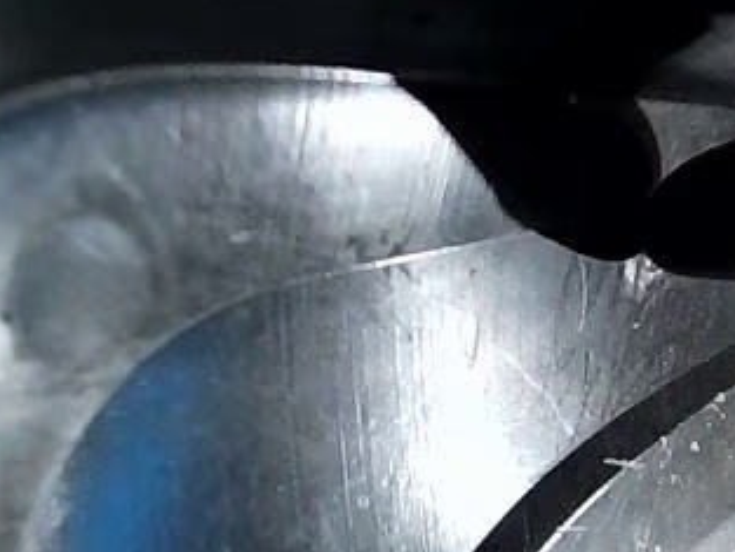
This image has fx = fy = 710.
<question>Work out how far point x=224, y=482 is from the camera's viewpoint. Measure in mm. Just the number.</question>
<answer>72</answer>
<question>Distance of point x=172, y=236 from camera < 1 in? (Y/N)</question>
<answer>N</answer>
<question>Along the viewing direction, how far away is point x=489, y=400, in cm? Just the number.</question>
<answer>9.2</answer>
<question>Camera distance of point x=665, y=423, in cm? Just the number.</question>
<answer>11.2</answer>
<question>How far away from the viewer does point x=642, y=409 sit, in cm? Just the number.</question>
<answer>10.9</answer>
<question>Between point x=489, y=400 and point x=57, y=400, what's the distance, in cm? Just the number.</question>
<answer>5.2</answer>
